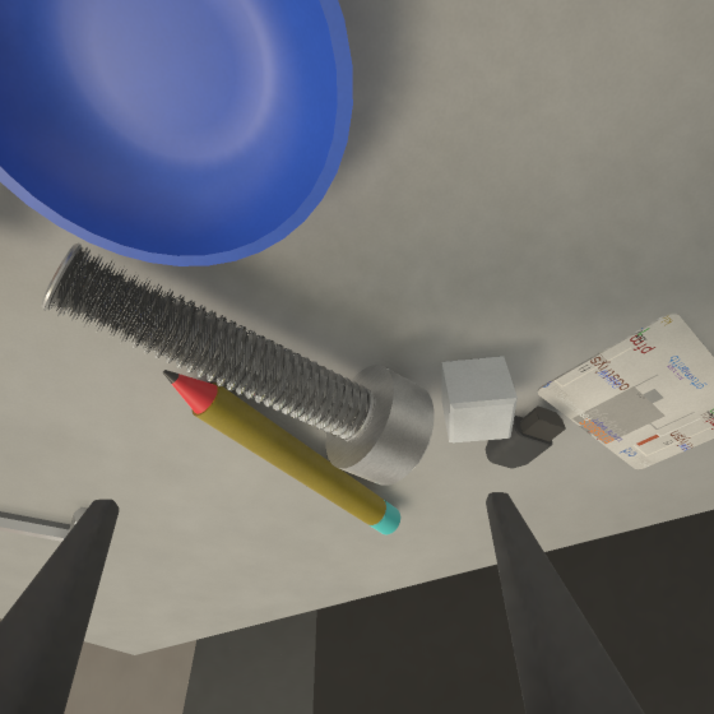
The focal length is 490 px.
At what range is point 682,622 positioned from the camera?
0.458 meters

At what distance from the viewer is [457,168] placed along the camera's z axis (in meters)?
0.127

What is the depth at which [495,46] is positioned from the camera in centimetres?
10.8

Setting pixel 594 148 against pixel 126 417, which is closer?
pixel 594 148

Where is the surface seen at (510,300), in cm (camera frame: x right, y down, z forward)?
(5.0, -1.8, 15.8)

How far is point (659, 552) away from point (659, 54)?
0.533 meters

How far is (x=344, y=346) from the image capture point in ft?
0.563

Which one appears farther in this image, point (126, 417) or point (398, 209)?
point (126, 417)

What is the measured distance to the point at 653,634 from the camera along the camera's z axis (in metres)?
0.465

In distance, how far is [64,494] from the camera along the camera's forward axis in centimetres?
23.9

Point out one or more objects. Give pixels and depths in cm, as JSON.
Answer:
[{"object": "bowl", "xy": [174, 120], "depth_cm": 11.4}, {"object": "bolt", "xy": [269, 374], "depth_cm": 14.5}, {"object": "marker", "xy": [283, 450], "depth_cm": 19.5}, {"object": "card", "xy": [643, 393], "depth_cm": 19.1}, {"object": "hex key", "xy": [37, 525], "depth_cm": 25.1}, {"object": "plug", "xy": [525, 439], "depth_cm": 19.4}]

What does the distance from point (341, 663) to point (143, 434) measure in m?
0.549

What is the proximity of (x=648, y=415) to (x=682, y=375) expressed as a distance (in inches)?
0.94

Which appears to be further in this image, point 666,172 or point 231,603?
point 231,603

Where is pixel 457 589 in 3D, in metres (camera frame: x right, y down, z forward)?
(0.121, 0.282, 0.593)

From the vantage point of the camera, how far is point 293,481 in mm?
234

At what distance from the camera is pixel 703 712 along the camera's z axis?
0.416 meters

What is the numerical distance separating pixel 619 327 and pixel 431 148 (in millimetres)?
93
